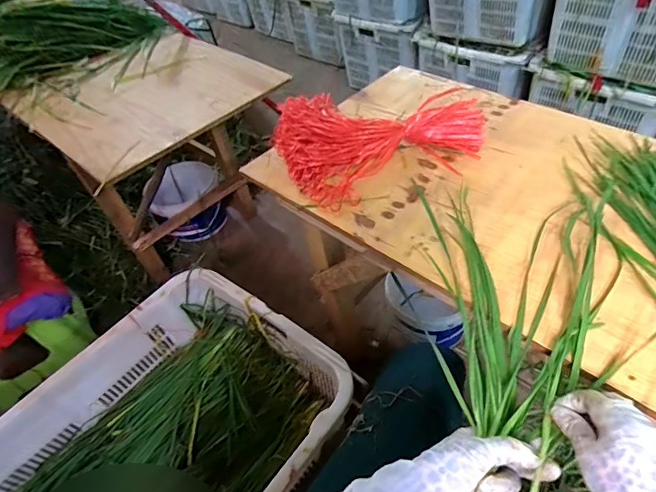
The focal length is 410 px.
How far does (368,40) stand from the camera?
2028 mm

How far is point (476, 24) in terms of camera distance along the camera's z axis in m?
1.531

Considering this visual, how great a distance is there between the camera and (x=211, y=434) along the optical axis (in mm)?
807

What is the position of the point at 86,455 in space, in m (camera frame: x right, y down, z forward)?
(-0.450, 0.392, 0.804)

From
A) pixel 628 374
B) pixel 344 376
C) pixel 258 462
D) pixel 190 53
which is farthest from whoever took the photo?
pixel 190 53

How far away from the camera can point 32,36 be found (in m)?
1.125

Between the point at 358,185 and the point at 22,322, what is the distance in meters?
0.840

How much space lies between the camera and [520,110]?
2.428 feet

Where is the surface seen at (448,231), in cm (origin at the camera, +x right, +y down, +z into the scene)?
(16.6, -2.0, 55.0)

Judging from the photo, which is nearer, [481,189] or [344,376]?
[481,189]

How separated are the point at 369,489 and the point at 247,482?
1.600 ft

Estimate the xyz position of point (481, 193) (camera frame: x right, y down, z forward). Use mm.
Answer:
(228, -78, 590)

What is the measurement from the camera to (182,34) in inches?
50.56

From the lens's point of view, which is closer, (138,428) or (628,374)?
(628,374)

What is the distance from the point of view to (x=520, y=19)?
1420mm

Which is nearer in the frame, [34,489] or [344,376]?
[344,376]

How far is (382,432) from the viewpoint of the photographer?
0.519 metres

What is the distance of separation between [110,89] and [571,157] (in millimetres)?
1034

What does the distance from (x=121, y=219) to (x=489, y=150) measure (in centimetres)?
123.3

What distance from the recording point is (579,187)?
1.861 feet

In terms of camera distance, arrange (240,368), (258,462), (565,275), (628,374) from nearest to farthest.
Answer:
(628,374) < (565,275) < (258,462) < (240,368)

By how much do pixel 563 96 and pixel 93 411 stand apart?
1.648 metres

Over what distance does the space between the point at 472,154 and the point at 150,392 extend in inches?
30.94
